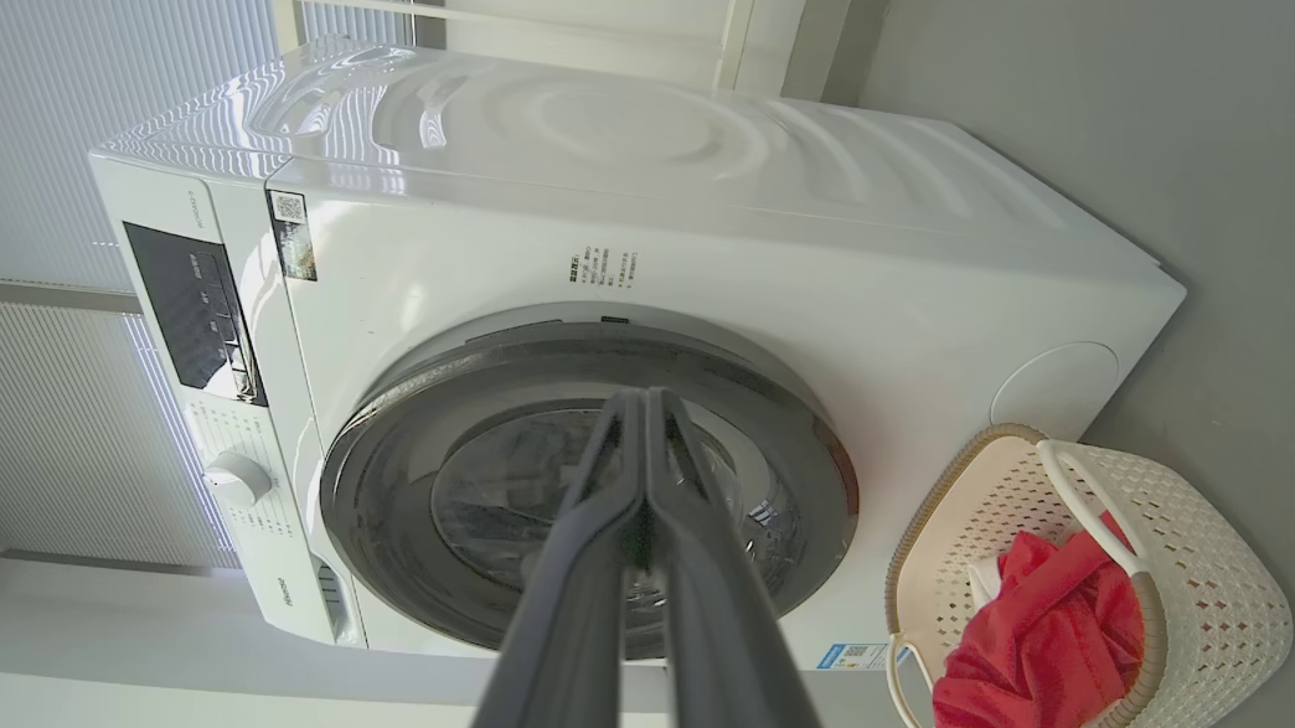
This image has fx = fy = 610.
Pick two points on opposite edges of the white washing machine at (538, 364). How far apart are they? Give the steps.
True size ≈ 74.8 cm
Endpoints: (148, 321), (1085, 425)
Size in pixels = √((1085 − 148)² + (425 − 321)²) = 943 px
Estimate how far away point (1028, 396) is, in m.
0.478
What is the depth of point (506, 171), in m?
0.449
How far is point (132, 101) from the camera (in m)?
1.169
